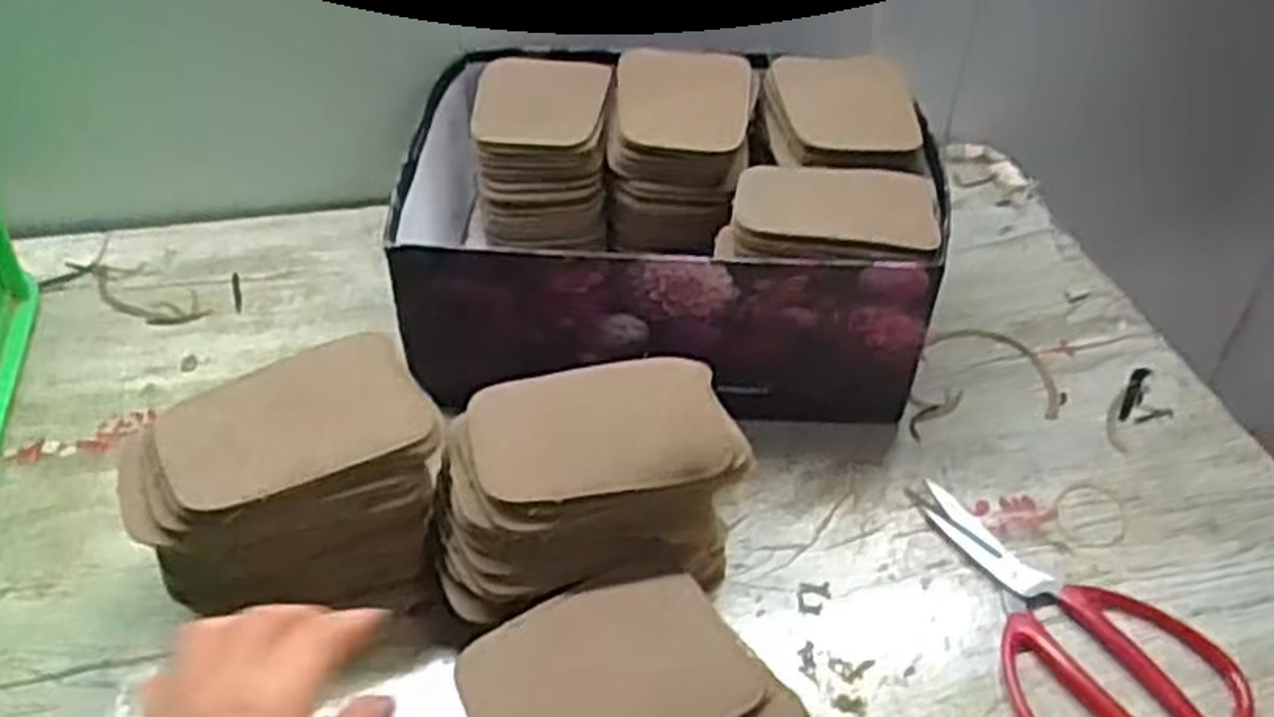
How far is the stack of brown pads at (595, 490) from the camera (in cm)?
52.2
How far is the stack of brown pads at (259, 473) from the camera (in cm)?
52.2
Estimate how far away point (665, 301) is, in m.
0.613
